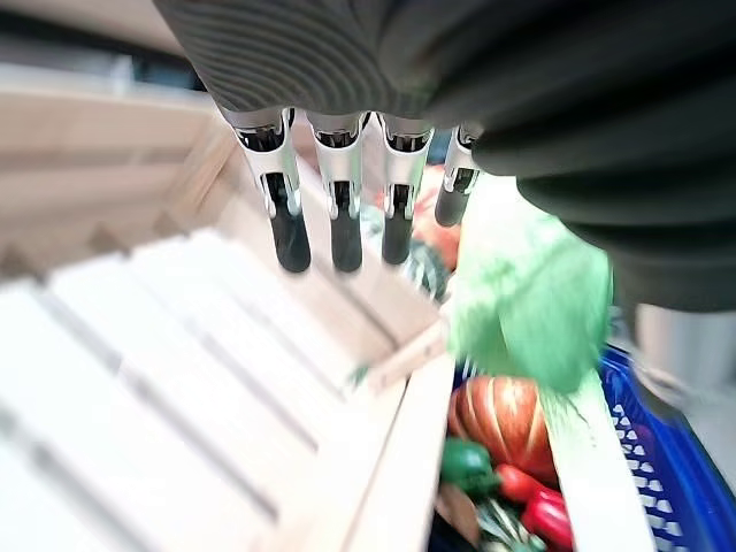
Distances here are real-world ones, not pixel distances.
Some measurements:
Prompt: How far is pixel (606, 230) away from pixel (349, 386)?
Response: ~428 mm

Prompt: Please tell me the depth of pixel (669, 496) as seen from the camera.
Response: ~406 mm

Prompt: Compute the norm of the vector from pixel (683, 343) to pixel (365, 351).
Response: ~416 mm

Prompt: How far away from the viewer does pixel (365, 351) sit?
Response: ~496 mm

Prompt: Would pixel (590, 205) be more than 200 mm from the camera in this shot? Reply YES or NO.
Response: NO

Prompt: Verify: pixel (349, 386) has smaller depth from the camera than pixel (606, 230). Reply YES or NO.
Response: NO

